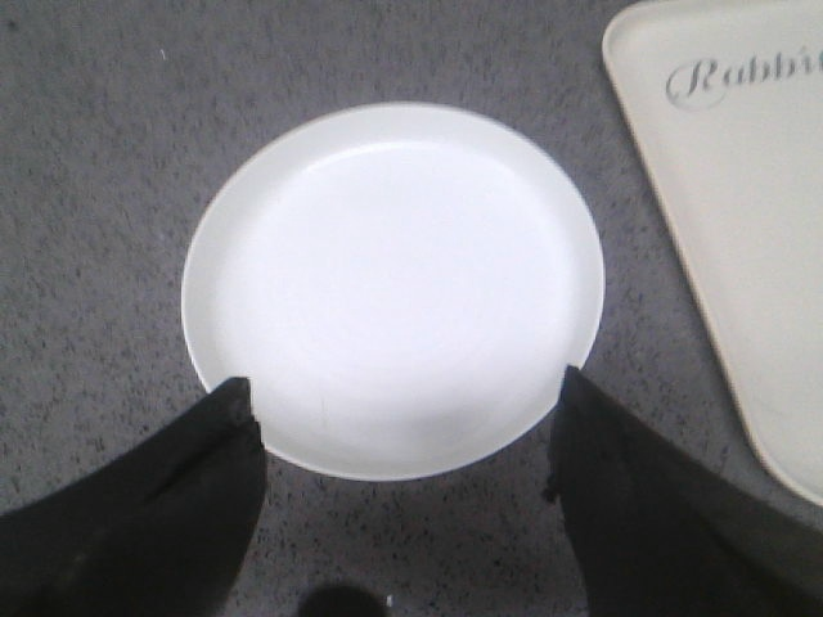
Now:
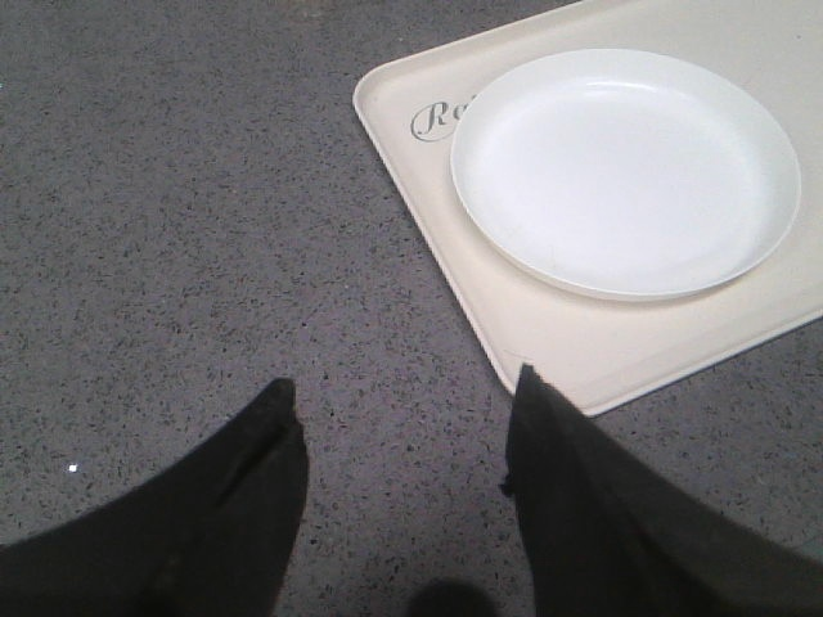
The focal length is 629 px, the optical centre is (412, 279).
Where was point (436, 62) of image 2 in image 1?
[709, 6]
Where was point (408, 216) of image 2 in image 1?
[649, 200]
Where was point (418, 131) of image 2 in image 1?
[675, 93]
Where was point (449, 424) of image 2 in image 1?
hidden
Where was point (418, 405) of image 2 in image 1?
hidden
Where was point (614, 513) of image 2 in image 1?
on the gripper
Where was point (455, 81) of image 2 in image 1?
[729, 35]
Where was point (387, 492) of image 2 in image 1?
hidden
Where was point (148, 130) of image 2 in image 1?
[358, 40]
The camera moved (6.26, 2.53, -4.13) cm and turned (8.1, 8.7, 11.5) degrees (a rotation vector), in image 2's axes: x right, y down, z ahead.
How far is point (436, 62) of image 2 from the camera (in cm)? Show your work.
Same point in image 1: (709, 6)
Lens distortion: small
Without the rotation = (709, 6) rotated by (-8.1, -8.7, -11.5) degrees = (543, 78)
Parallax in x = 543 - 436 = 107 px
Pixels from centre = 543 - 412 = 131 px
Depth = (focal length · move right - pixels from centre · move ahead) / parallax = (629 · 6.26 - 131 · (-4.13)) / 107 = (3937.54 - (-541.03)) / 107 = 4478.57 / 107 = 41.9 cm
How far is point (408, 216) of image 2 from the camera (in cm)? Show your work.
Same point in image 1: (649, 200)
Lens distortion: small
Without the rotation = (649, 200) rotated by (-8.1, -8.7, -11.5) degrees = (533, 256)
Parallax in x = 533 - 408 = 125 px
Pixels from centre = 533 - 412 = 121 px
Depth = (focal length · move right - pixels from centre · move ahead) / parallax = (629 · 6.26 - 121 · (-4.13)) / 125 = (3937.54 - (-499.73)) / 125 = 4437.27 / 125 = 35.5 cm
